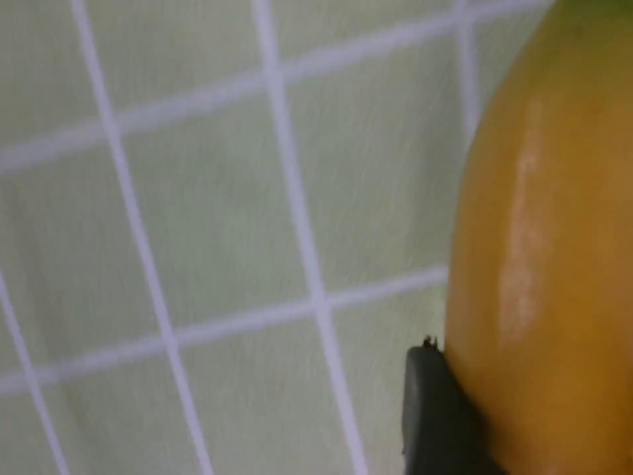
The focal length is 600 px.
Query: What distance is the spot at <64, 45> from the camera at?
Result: 0.161 m.
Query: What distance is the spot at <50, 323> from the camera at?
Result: 0.179 m.
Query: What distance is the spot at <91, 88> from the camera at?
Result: 0.165 m.
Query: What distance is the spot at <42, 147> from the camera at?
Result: 0.169 m.
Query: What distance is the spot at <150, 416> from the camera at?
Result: 0.183 m.
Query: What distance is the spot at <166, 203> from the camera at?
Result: 0.170 m.
